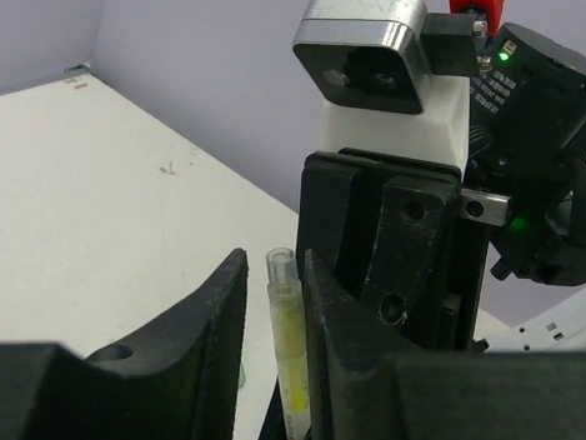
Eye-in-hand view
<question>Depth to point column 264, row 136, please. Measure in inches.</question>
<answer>~32.4 inches</answer>
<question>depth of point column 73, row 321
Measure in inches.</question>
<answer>~19.7 inches</answer>
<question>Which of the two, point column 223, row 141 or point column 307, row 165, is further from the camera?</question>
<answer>point column 223, row 141</answer>
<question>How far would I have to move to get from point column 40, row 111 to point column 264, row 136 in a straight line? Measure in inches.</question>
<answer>~13.6 inches</answer>
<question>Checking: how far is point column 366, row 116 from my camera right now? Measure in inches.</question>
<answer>~7.3 inches</answer>
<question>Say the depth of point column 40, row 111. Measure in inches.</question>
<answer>~28.5 inches</answer>
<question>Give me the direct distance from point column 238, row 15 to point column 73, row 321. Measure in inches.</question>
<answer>~20.2 inches</answer>
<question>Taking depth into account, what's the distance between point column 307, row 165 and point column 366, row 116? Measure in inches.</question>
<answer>~1.2 inches</answer>
